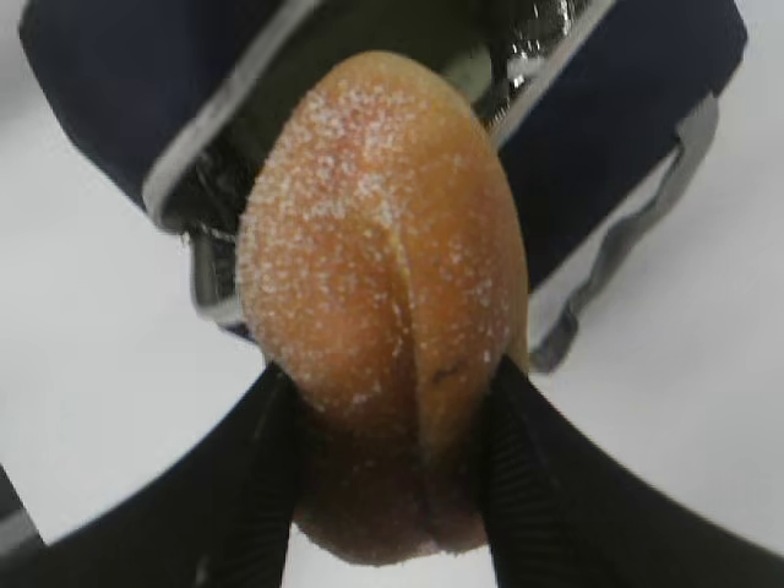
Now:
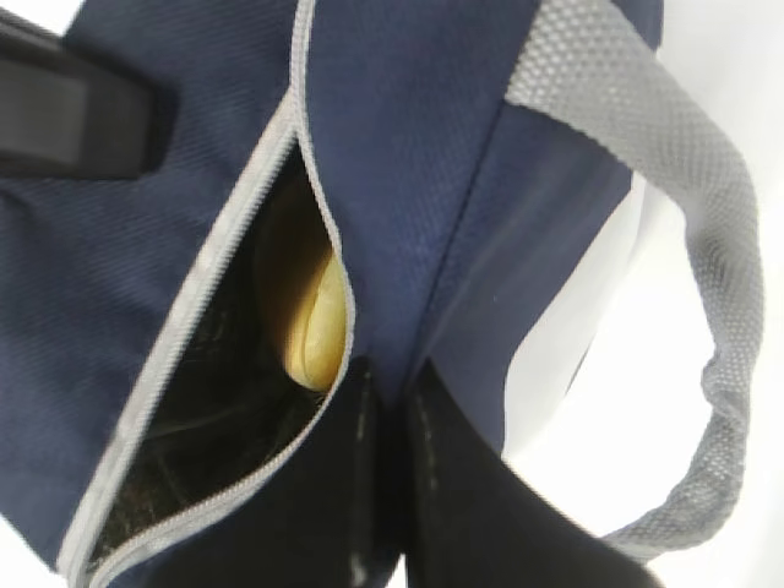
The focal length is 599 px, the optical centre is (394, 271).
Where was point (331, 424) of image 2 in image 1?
on the gripper
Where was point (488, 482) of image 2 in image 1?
on the gripper
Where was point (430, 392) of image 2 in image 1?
on the gripper
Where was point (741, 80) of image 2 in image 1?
out of view
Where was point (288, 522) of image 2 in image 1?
on the gripper
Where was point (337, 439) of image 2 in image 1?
on the gripper
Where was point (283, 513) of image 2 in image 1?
on the gripper
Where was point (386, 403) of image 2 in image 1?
on the gripper
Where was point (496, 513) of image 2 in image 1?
on the gripper
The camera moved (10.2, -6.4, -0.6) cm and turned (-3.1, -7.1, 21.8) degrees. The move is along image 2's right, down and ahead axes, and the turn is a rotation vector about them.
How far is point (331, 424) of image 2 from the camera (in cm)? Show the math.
Match in image 1: it moves with the camera, so can't triangulate
Depth by eye ≈ 9.0 cm
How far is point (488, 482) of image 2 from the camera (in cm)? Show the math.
Match in image 1: it moves with the camera, so can't triangulate
Depth by eye ≈ 7.5 cm
